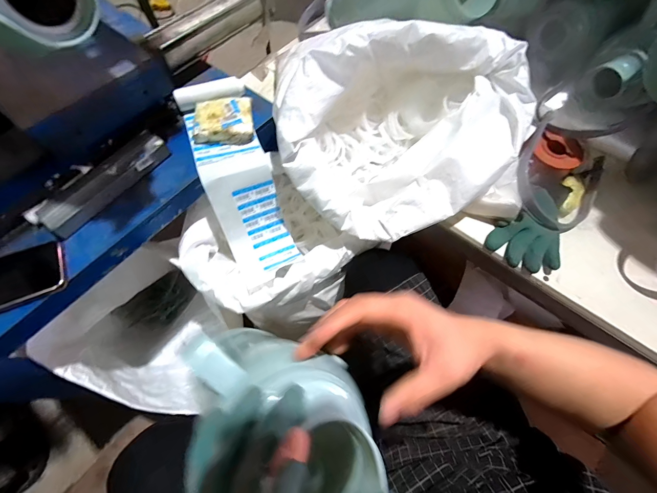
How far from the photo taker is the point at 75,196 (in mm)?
442

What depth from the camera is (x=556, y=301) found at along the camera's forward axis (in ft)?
1.677

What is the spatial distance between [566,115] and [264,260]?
2.254 ft

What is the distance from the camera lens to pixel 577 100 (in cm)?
59.1

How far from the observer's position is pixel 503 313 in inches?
28.84

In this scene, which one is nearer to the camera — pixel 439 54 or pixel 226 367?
pixel 226 367

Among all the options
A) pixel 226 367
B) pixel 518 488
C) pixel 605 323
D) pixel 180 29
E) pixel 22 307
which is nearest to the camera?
pixel 226 367

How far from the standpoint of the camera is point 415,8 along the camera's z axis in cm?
50.4

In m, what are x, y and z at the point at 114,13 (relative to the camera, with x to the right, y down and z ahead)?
(-0.475, -0.518, 0.660)

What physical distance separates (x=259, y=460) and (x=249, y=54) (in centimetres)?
153.0

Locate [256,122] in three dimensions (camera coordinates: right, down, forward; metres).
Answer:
(-0.131, -0.226, 0.543)

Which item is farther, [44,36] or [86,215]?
[86,215]

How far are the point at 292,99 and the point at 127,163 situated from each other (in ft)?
0.915

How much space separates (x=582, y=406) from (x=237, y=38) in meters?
1.575

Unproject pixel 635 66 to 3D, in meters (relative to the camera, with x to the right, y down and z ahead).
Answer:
(0.511, -0.299, 0.494)

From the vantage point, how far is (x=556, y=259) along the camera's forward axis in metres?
0.499

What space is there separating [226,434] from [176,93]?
21.61 inches

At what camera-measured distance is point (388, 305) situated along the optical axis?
0.244m

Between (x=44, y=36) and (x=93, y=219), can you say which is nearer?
(x=44, y=36)

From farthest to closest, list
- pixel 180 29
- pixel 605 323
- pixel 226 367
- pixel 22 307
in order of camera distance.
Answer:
1. pixel 180 29
2. pixel 605 323
3. pixel 22 307
4. pixel 226 367

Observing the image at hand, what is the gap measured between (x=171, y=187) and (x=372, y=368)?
45.4 centimetres

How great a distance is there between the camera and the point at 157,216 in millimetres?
483

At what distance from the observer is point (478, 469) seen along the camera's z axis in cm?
35.8
